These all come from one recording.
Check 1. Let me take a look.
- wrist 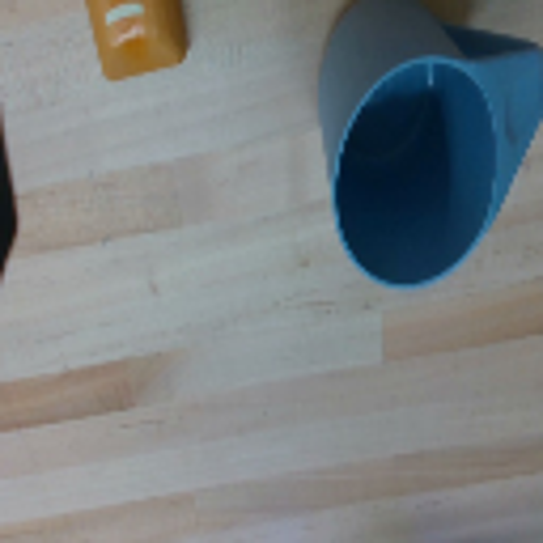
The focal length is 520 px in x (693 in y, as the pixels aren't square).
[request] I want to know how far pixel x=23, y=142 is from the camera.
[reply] about 13.8 inches
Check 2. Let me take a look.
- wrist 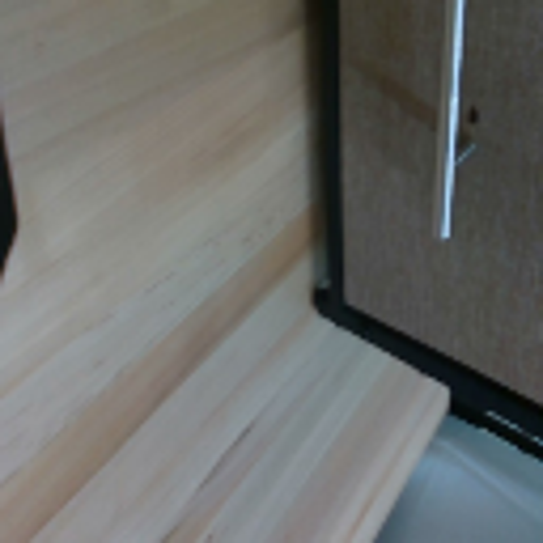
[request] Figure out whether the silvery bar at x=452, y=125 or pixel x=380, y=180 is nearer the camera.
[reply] the silvery bar at x=452, y=125
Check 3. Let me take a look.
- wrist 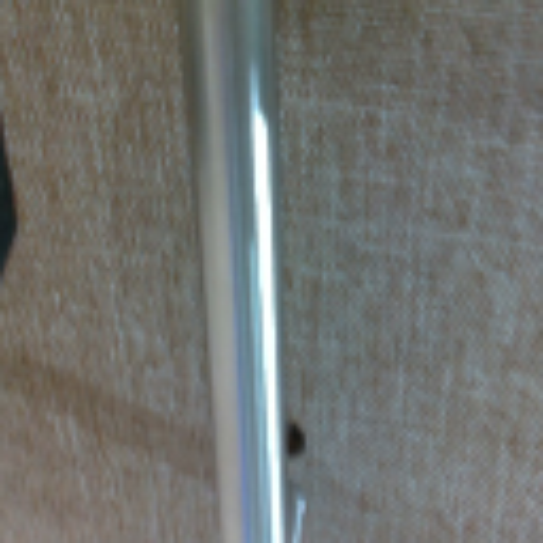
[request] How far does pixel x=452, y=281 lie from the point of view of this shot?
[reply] about 3.7 inches
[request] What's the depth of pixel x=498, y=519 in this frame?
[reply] about 4.4 inches
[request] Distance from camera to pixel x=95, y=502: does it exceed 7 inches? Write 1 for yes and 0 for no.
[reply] 0
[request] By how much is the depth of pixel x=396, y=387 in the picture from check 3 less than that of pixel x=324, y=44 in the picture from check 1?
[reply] 9.0 inches
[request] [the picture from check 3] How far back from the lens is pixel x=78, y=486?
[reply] about 5.1 inches
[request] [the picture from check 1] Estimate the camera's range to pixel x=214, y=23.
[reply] about 12.8 inches
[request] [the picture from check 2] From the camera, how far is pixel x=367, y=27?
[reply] about 13.7 inches
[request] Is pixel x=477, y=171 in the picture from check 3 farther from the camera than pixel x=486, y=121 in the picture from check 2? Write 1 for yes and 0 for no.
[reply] 0
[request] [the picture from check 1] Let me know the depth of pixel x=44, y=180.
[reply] about 14.2 inches
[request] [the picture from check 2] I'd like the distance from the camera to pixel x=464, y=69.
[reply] about 12.4 inches
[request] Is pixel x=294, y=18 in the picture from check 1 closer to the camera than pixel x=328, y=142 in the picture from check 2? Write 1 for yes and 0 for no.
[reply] 1
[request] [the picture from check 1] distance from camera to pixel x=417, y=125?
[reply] about 14.1 inches
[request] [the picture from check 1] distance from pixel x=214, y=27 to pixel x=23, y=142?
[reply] about 5.5 inches
